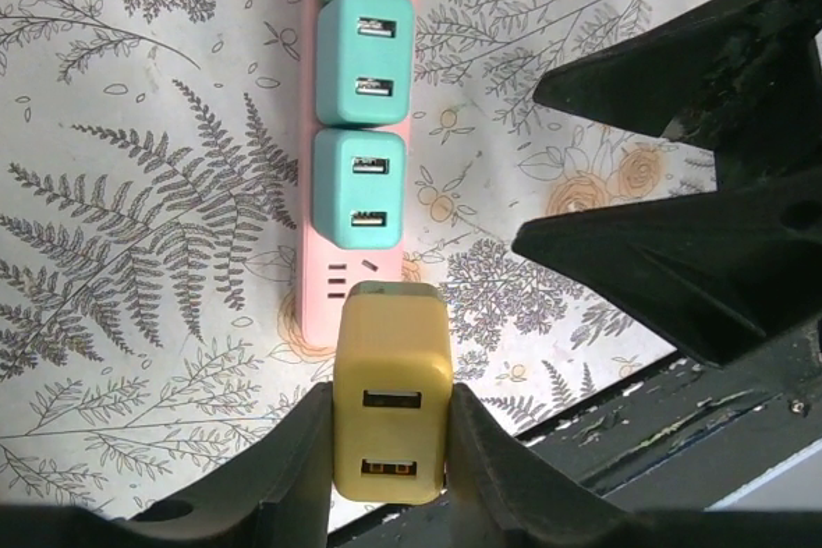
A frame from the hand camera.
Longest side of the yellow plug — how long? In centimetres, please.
5.3

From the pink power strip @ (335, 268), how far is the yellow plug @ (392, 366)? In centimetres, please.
13.7

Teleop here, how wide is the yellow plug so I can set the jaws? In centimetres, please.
2.5

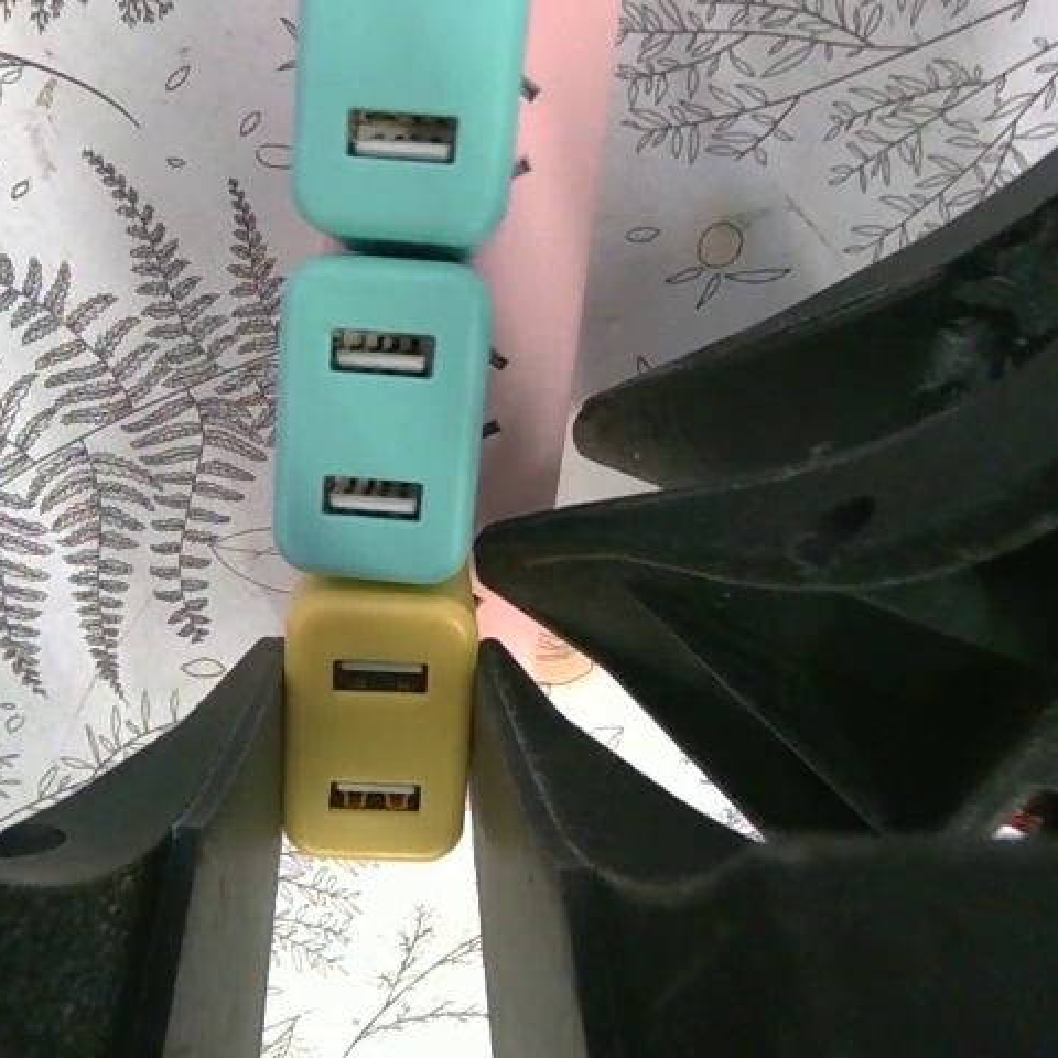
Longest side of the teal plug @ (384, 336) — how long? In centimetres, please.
3.9

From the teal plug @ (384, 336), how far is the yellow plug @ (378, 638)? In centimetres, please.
3.9

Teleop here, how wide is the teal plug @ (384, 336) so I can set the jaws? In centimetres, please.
2.5

